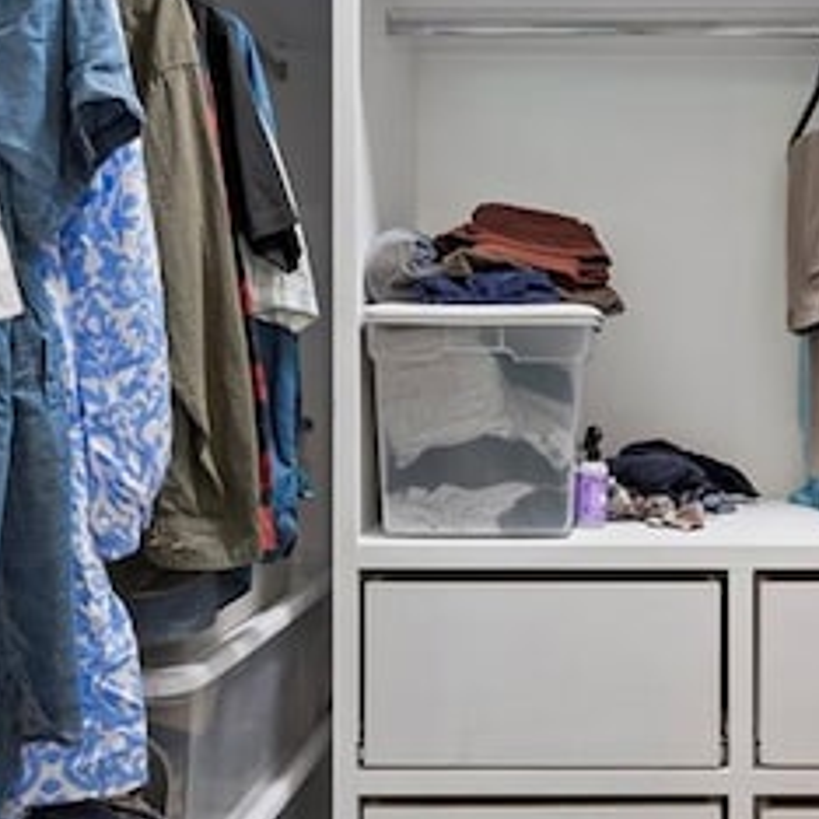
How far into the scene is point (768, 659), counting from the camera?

Approximately 2.09 meters.

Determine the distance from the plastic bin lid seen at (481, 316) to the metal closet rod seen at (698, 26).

Approximately 0.80 meters.

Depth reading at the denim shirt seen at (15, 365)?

Approximately 1.26 meters.

